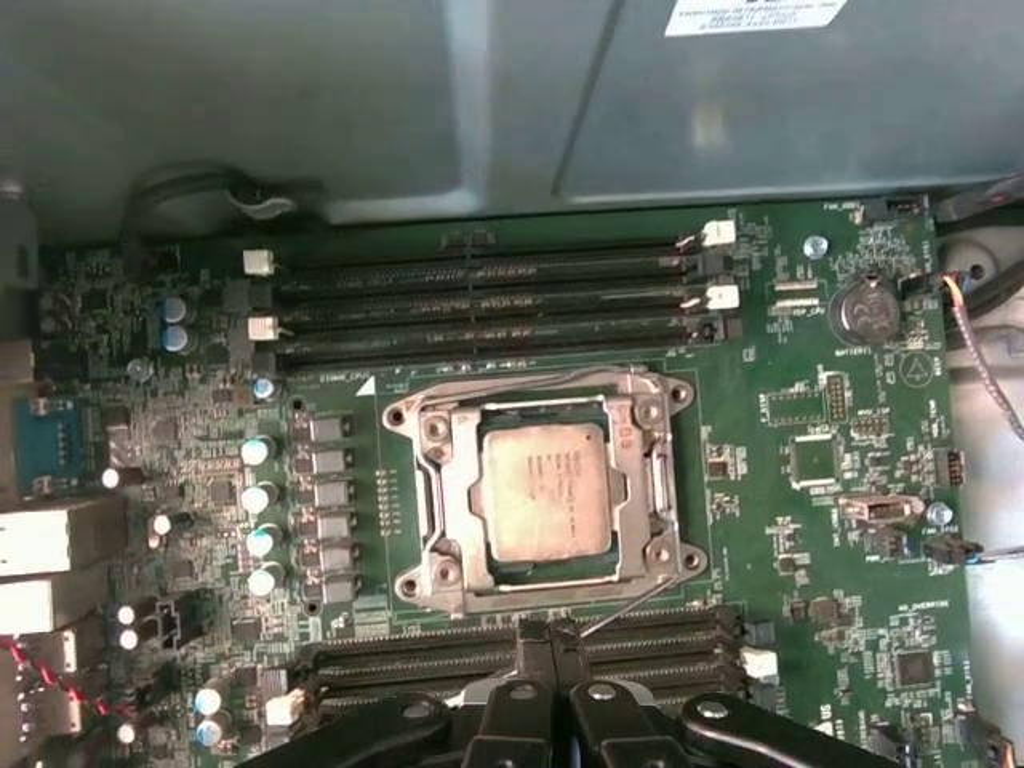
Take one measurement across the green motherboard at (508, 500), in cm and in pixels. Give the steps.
Actual size ~ 27.5 cm
Edge pixels: (128, 518), (958, 480)
Size in pixels = sqrt((958 - 128)**2 + (518 - 480)**2) = 831 px
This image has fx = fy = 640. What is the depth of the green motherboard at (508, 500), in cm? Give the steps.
Depth = focal length * actual size / size in pixels = 640 * 27.5 / 831 = 21.2 cm
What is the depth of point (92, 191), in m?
0.164
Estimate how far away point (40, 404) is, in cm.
19.7
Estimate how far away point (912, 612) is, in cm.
21.4
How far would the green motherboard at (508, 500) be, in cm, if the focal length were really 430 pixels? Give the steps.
Depth = focal length * actual size / size in pixels = 430 * 27.5 / 831 = 14.2 cm
